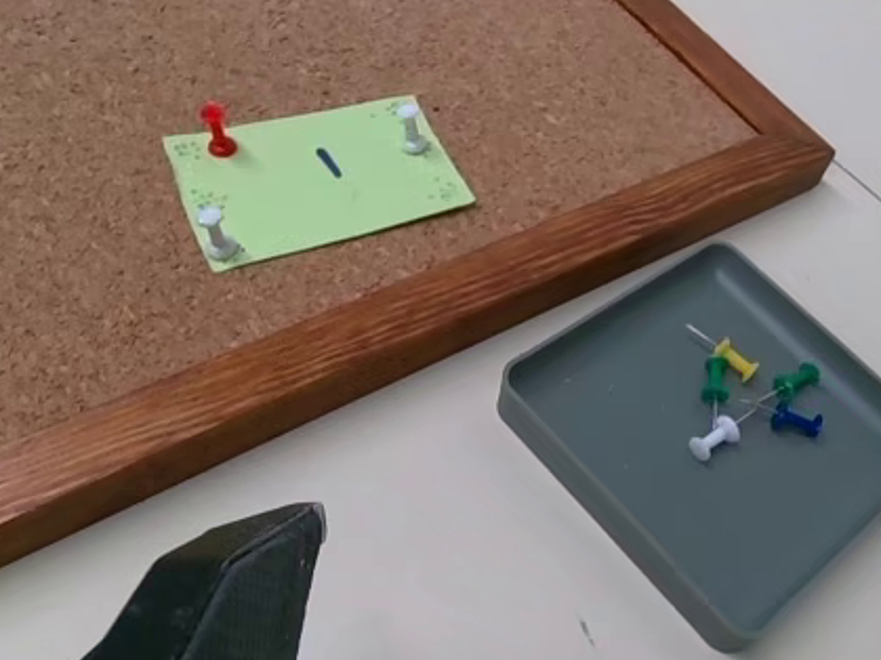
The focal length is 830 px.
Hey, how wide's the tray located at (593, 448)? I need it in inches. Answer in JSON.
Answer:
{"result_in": 3.5}
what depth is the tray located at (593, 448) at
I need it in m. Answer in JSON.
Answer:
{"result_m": 0.213}
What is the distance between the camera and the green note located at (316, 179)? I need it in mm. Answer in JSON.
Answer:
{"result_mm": 229}
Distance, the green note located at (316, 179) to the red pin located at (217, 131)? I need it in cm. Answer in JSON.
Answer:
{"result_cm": 2.9}
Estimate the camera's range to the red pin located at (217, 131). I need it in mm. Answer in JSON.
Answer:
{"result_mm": 223}
